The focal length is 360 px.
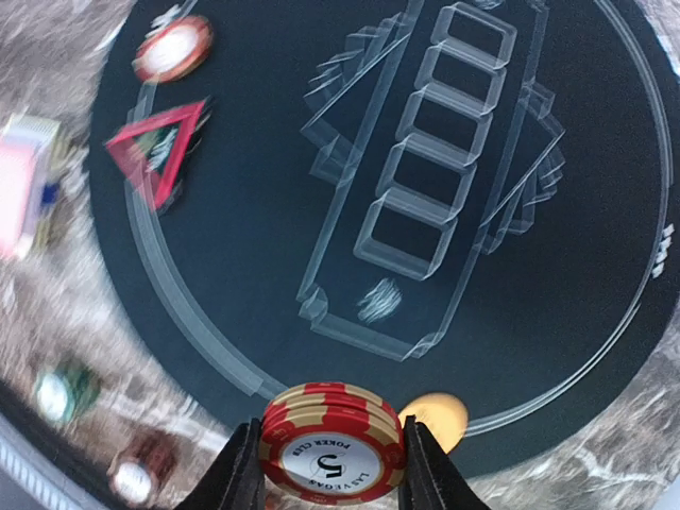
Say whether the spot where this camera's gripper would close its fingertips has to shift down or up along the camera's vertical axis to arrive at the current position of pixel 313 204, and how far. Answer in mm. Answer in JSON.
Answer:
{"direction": "up", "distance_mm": 81}

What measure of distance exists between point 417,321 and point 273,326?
86 mm

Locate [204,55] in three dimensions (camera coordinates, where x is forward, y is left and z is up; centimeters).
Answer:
(19.7, 8.0, 12.6)

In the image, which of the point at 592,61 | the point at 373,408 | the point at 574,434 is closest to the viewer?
the point at 373,408

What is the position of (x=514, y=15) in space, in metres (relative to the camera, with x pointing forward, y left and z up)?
(0.192, -0.128, 0.166)

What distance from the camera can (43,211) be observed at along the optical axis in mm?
203

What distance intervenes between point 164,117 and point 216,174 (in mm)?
53

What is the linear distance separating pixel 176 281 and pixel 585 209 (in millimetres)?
271

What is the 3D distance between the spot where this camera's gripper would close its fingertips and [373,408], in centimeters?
2.0

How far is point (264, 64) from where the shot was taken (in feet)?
0.658

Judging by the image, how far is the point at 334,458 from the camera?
8.2 centimetres

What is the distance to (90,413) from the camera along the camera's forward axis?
227 mm

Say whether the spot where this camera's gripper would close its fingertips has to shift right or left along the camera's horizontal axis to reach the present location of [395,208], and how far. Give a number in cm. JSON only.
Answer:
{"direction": "right", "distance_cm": 3.7}

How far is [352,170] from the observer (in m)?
0.205

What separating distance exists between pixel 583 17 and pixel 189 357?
0.378m

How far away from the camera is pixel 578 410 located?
0.213m

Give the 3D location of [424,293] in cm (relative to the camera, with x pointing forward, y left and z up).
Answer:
(20.9, -5.5, -2.3)

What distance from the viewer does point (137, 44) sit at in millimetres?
201

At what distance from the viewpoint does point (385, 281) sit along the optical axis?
209 mm

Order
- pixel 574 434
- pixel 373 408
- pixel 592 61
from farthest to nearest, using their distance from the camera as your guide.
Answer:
pixel 574 434 > pixel 592 61 > pixel 373 408

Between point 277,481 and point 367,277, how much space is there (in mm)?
136

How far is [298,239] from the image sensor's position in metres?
0.209

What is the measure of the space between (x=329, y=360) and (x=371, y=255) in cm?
6.8

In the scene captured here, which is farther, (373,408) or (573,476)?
(573,476)

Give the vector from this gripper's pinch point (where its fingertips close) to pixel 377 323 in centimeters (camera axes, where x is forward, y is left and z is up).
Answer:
(11.8, -2.8, 1.2)

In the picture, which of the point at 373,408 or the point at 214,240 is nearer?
the point at 373,408
